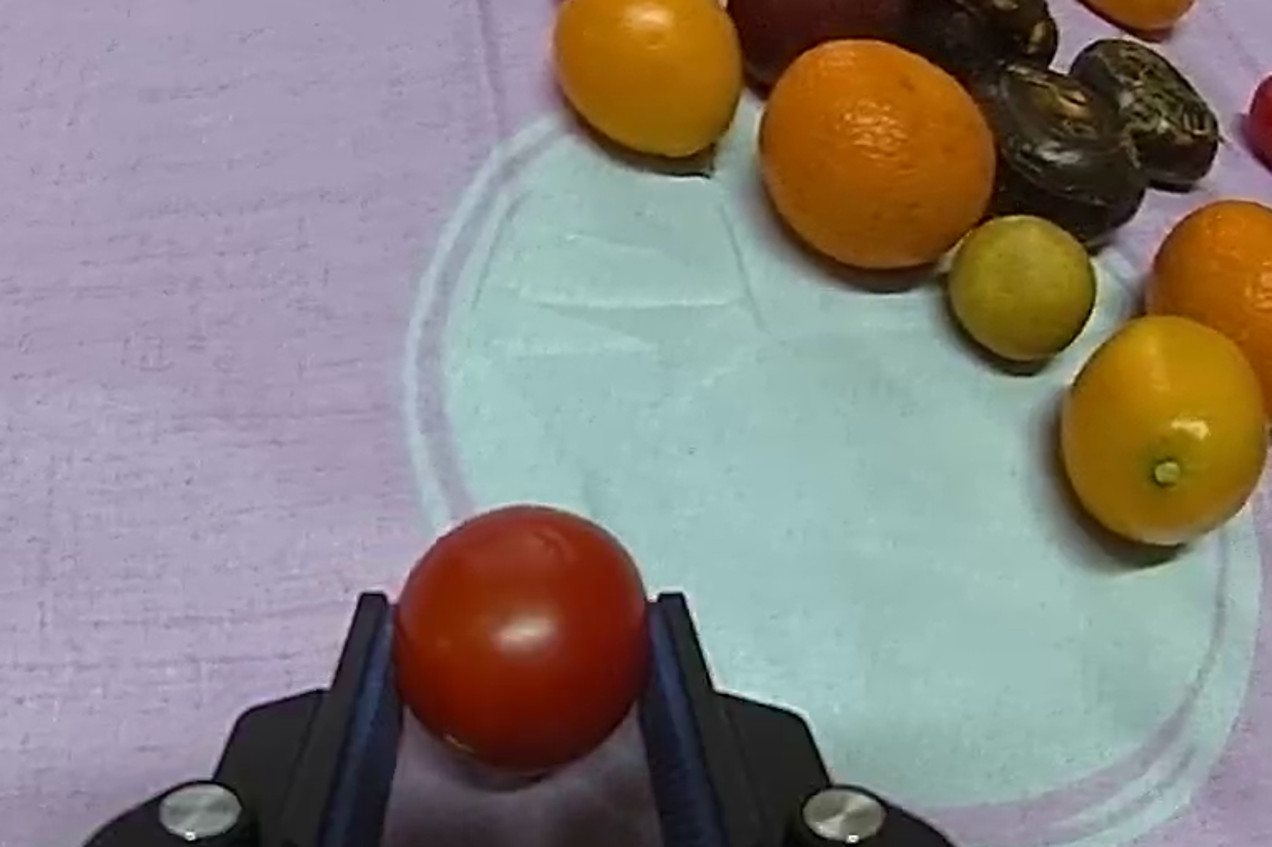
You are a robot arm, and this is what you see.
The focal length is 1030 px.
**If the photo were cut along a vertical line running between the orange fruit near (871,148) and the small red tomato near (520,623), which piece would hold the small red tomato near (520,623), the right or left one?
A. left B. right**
A

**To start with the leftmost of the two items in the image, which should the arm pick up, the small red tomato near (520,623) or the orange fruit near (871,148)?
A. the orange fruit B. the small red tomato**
B

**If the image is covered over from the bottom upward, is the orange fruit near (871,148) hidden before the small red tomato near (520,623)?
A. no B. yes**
A

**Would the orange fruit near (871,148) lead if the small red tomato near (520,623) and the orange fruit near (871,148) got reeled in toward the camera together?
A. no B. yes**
A

